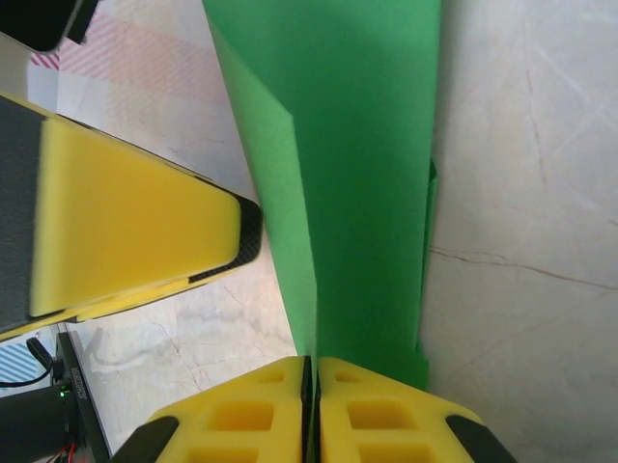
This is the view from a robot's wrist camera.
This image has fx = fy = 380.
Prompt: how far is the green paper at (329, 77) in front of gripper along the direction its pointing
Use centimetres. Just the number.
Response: 4.3

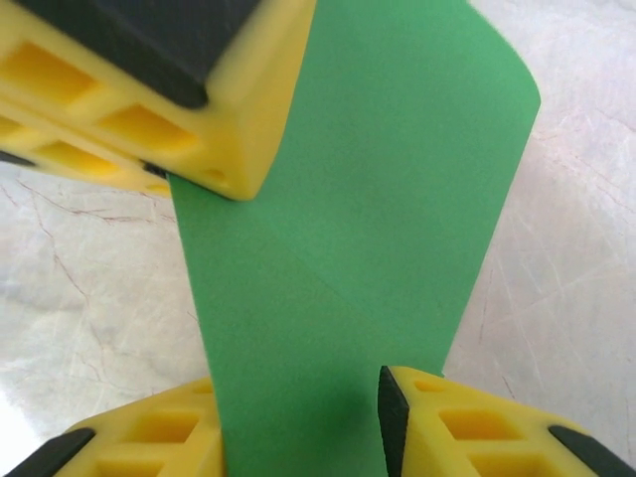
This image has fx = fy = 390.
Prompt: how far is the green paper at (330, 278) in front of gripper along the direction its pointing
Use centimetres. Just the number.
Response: 2.1

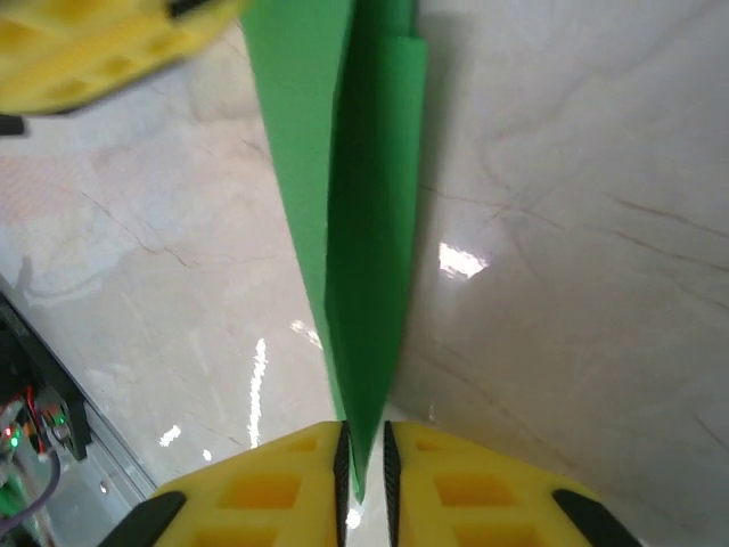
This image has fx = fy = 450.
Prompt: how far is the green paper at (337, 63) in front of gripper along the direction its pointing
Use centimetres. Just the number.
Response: 1.3

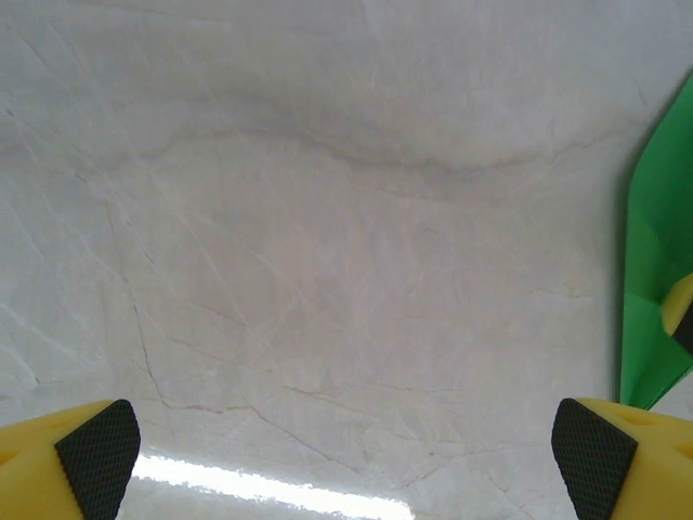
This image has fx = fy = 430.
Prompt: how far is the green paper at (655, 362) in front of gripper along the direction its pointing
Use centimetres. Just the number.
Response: 11.4

